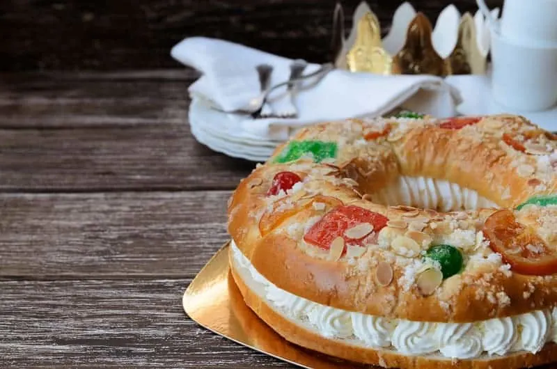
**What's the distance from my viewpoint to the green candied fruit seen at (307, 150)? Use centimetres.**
Around 92.9cm.

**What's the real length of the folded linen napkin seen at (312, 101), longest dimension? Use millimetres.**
277mm or so.

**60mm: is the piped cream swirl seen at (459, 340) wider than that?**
Nope.

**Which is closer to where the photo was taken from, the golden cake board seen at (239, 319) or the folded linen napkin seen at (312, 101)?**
The golden cake board, I think.

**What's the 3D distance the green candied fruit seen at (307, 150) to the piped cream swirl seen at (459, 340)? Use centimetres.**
About 22.8cm apart.

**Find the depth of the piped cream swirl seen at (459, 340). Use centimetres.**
It's roughly 76.5cm from the lens.

